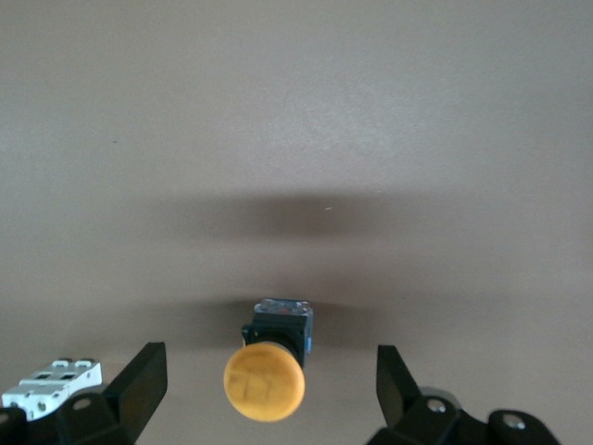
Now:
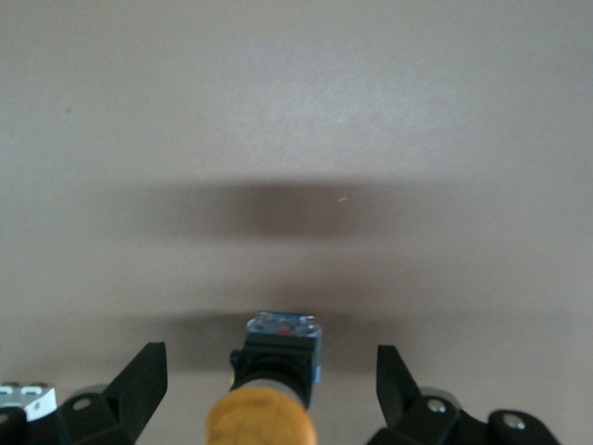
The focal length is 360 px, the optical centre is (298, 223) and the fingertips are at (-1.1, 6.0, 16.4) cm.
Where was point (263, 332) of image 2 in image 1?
[267, 312]
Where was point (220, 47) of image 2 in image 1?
[232, 93]
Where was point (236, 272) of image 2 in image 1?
[246, 266]
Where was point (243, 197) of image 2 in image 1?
[250, 208]
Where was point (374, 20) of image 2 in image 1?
[350, 71]
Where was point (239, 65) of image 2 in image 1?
[246, 106]
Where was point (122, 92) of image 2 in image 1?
[156, 128]
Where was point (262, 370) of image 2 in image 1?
[266, 336]
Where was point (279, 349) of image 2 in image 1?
[279, 324]
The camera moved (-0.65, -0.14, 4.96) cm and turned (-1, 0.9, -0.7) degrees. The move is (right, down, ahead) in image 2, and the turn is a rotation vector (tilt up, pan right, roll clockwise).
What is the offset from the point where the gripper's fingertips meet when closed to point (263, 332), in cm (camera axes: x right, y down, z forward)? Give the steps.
Same point in image 1: (267, 312)
Lens distortion: small
Corrected for the turn = (267, 312) rotated by (1, -0.9, 0.7) degrees = (260, 305)
Disparity in y = 305 - 332 = -27 px
Pixels from centre = 305 - 223 = 82 px
Depth = (focal length × move down - pixels from centre × move ahead) / disparity = (360 × (-0.14) - 82 × 4.96) / (-27) = (-50.4 - 406.72) / (-27) = -457.12 / (-27) = 16.9 cm
Right of the camera = (x - centre x) × depth / focal length = (263 - 298) × 16.9 / 360 = -1.6 cm
Down from the camera = (y - centre y) × depth / focal length = (332 - 223) × 16.9 / 360 = 5.1 cm
Offset = (right, down, depth) - fingertips = (-1.6, 5.1, 16.9) - (-1.1, 6.0, 16.4) = (-0.5, -0.9, 0.5) cm
If I closed now, would that point be between the fingertips? maybe
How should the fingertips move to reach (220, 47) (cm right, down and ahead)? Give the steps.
Same point in image 1: (232, 93)
Lens distortion: small
Corrected for the turn = (232, 93) rotated by (1, -0.9, 0.7) degrees = (227, 85)
Disparity in y = 85 - 47 = 38 px
Pixels from centre = 85 - 223 = -138 px
Depth = (focal length × move down - pixels from centre × move ahead) / disparity = (360 × (-0.14) - (-138) × 4.96) / 38 = (-50.4 - (-684.48)) / 38 = 634.08 / 38 = 16.7 cm
Right of the camera = (x - centre x) × depth / focal length = (220 - 298) × 16.7 / 360 = -3.6 cm
Down from the camera = (y - centre y) × depth / focal length = (47 - 223) × 16.7 / 360 = -8.2 cm
Offset = (right, down, depth) - fingertips = (-3.6, -8.2, 16.7) - (-1.1, 6.0, 16.4) = (-2.5, -14.2, 0.3) cm
If I closed now, would that point be between the fingertips? no
